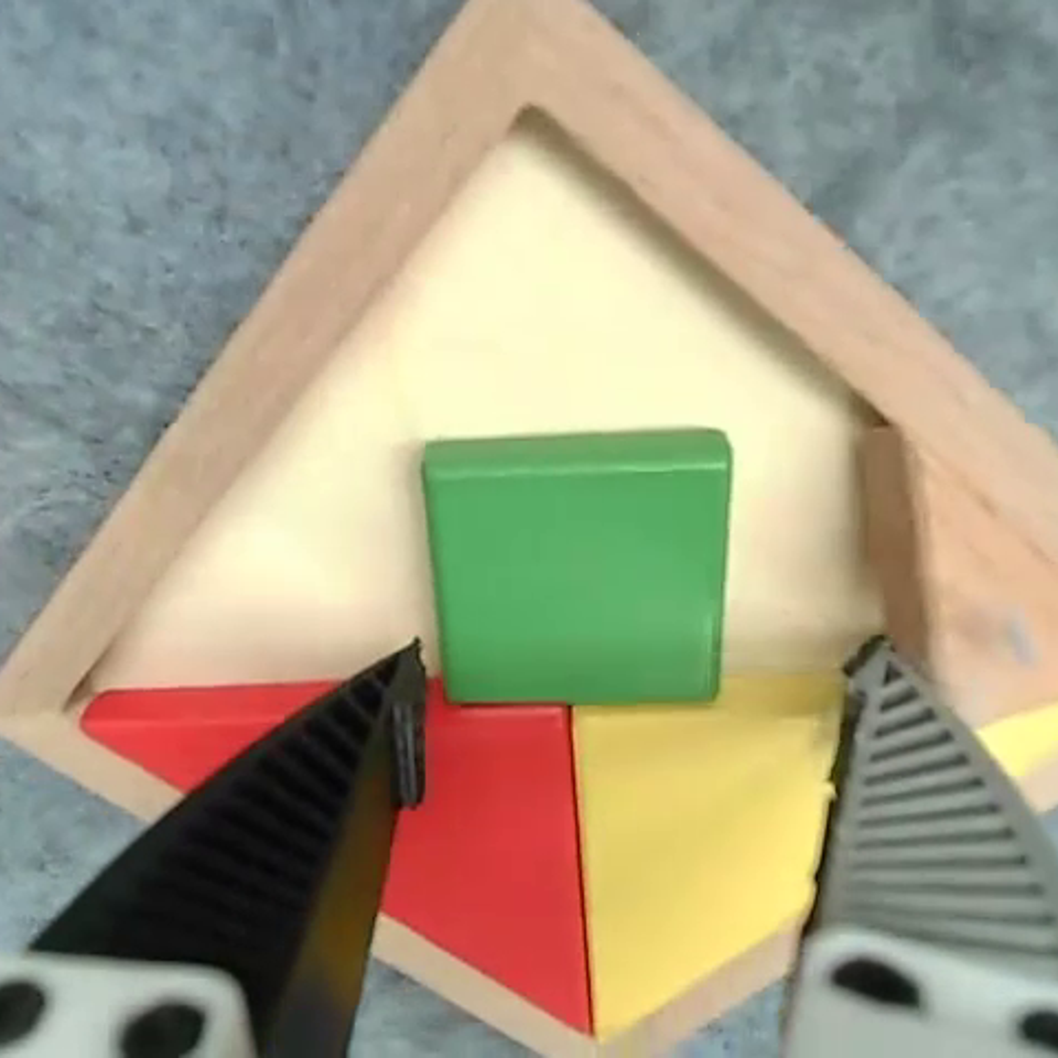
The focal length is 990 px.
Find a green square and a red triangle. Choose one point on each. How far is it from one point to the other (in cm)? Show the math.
Green square: pixel (580, 541), depth ≈ 12.1 cm
Red triangle: pixel (483, 880), depth ≈ 14.9 cm
Gap across the image ≈ 5.2 cm
Depth gap = 14.9 − 12.1 = 2.8 cm
Total distance = √(gap across the image² + depth gap²) = √(5.2² + 2.8²) = 5.9 cm
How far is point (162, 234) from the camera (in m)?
0.12
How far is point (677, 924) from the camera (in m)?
0.15
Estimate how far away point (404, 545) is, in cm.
13.2
